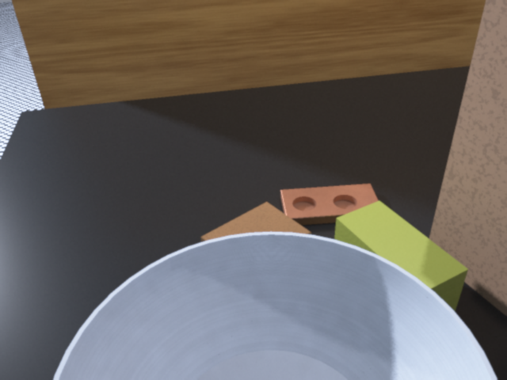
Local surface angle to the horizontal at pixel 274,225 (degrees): 0
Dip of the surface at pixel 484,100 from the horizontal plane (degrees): 90
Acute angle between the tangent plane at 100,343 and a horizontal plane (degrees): 71
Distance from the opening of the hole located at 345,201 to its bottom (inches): 0.3
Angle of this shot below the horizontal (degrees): 36
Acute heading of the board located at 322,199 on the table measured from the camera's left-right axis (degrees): 5
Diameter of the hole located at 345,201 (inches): 0.9
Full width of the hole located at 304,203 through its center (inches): 0.9
